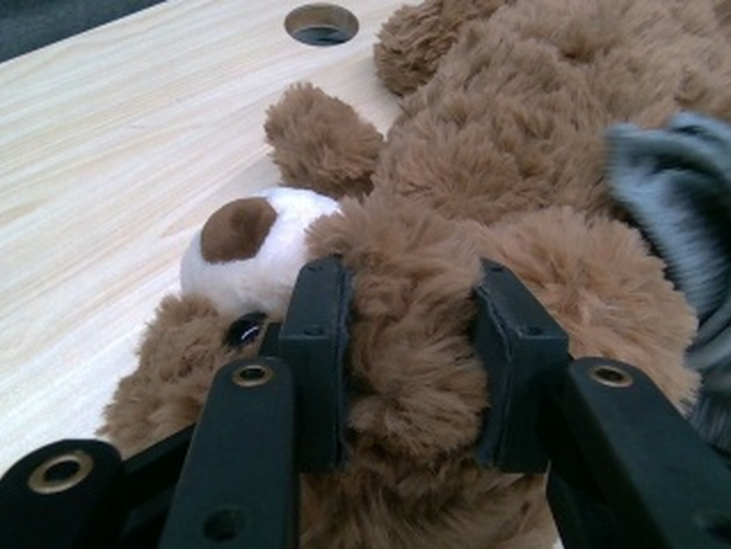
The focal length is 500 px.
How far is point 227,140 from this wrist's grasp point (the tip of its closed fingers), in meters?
0.193

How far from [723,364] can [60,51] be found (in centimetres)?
37.0

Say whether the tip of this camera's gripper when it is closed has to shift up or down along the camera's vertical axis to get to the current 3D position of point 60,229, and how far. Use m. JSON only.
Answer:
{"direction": "up", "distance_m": 0.029}

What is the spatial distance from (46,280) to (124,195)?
0.178ft

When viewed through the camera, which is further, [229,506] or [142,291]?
[142,291]

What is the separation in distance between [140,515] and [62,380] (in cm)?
16.0

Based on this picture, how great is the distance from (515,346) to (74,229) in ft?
0.741

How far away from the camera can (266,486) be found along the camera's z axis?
52 mm

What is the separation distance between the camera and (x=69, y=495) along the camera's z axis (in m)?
0.053

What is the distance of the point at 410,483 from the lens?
85mm

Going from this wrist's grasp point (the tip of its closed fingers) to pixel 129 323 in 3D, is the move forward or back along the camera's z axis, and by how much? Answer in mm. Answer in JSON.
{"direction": "forward", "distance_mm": 94}

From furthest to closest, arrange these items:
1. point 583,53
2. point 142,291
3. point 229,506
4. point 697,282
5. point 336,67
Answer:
point 336,67, point 142,291, point 583,53, point 697,282, point 229,506

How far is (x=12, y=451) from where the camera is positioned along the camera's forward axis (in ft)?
0.586

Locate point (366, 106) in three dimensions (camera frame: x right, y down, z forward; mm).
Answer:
(1, -98, 290)

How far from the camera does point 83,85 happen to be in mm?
284

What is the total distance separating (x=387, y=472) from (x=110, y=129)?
0.258 m

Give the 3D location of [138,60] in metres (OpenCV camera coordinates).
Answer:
(-0.139, -0.130, 0.299)

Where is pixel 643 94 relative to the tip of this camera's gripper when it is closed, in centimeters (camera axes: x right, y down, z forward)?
(8.2, -6.6, 4.8)

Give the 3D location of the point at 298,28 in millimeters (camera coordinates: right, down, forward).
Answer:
(-45, -165, 332)

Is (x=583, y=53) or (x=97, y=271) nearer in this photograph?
(x=583, y=53)

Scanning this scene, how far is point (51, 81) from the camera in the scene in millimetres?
285

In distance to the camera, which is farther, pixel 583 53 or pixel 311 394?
pixel 583 53

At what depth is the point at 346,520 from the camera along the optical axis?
86 millimetres

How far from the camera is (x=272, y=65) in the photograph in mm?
305

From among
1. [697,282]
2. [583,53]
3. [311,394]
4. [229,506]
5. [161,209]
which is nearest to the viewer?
[229,506]

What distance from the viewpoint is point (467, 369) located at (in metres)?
0.087
